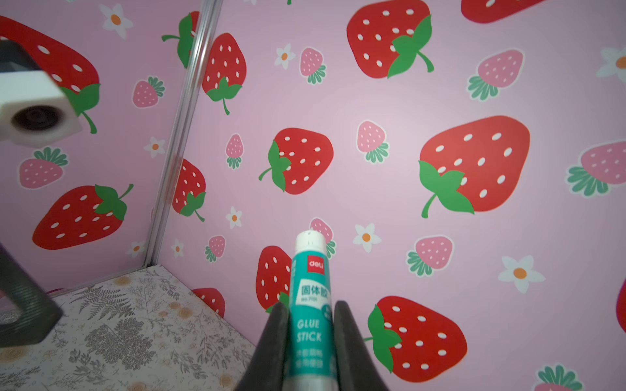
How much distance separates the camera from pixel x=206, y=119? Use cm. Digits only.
71.2

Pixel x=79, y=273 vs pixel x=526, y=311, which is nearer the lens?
pixel x=526, y=311

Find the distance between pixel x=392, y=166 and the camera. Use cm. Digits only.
49.2

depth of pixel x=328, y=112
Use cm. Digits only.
55.4

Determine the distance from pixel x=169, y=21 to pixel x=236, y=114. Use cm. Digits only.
28.1

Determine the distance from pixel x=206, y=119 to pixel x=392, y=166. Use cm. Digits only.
58.9

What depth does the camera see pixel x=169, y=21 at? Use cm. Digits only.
60.1

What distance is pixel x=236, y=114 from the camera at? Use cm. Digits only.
66.5

